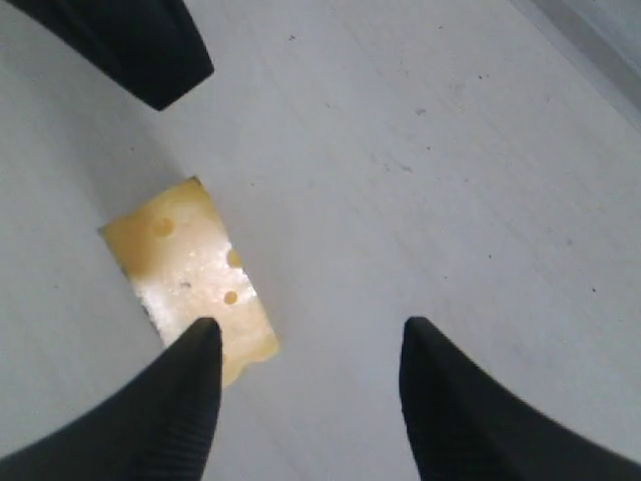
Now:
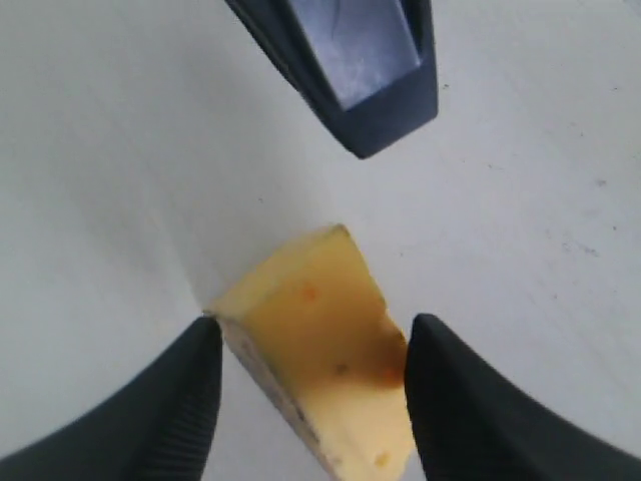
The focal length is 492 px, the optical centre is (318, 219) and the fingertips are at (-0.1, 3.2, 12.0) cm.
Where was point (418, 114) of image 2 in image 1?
[195, 72]
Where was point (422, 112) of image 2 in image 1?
[199, 71]
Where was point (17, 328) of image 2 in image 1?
out of view
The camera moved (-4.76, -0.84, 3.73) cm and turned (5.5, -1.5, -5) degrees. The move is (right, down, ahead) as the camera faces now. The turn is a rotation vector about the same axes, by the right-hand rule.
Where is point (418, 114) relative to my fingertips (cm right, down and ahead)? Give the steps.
In image 1: (195, 72)
Lens distortion: small
Corrected for the turn = (195, 72) rotated by (-5.5, 1.5, 5) degrees = (222, 114)
Disparity in x = 222 - 418 = -196 px
Pixels from centre = 222 - 318 = -96 px
Depth = (focal length · move right - pixels from centre · move ahead) / disparity = (492 · (-4.76) - (-96) · 3.73) / (-196) = (-2341.92 - (-358.08)) / (-196) = -1983.84 / (-196) = 10.1 cm
Right of the camera = (x - centre x) · depth / focal length = (418 - 318) · 10.1 / 492 = 2.1 cm
Down from the camera = (y - centre y) · depth / focal length = (114 - 219) · 10.1 / 492 = -2.2 cm
From the fingertips = (right, down, depth) - fingertips = (2.1, -2.2, 10.1) - (-0.1, 3.2, 12.0) = (2.2, -5.4, -1.9) cm
Between the fingers? no
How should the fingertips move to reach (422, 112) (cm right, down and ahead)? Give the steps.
In image 1: (199, 71)
Lens distortion: small
Corrected for the turn = (199, 71) rotated by (-5.5, 1.5, 5) degrees = (226, 113)
Disparity in x = 226 - 422 = -196 px
Pixels from centre = 226 - 318 = -92 px
Depth = (focal length · move right - pixels from centre · move ahead) / disparity = (492 · (-4.76) - (-92) · 3.73) / (-196) = (-2341.92 - (-343.16)) / (-196) = -1998.76 / (-196) = 10.2 cm
Right of the camera = (x - centre x) · depth / focal length = (422 - 318) · 10.2 / 492 = 2.2 cm
Down from the camera = (y - centre y) · depth / focal length = (112 - 219) · 10.2 / 492 = -2.2 cm
From the fingertips = (right, down, depth) - fingertips = (2.2, -2.2, 10.2) - (-0.1, 3.2, 12.0) = (2.3, -5.4, -1.8) cm
Between the fingers? no
